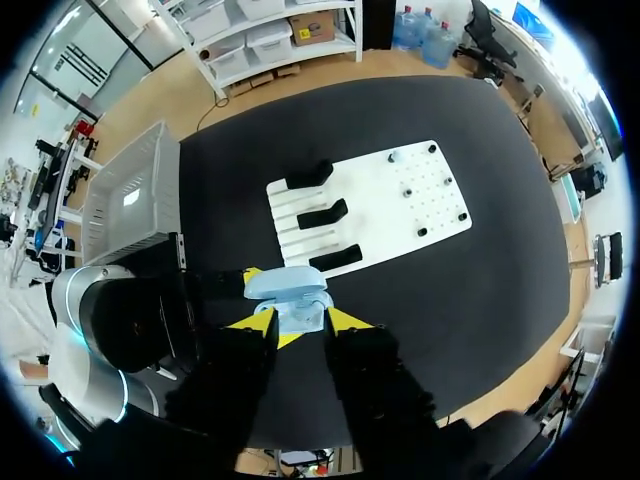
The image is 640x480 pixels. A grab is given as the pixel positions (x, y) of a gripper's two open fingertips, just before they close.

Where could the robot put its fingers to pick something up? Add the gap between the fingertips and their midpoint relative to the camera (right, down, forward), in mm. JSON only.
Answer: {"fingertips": [[318, 204], [327, 233]], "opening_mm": 42, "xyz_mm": [21, -20, 286]}

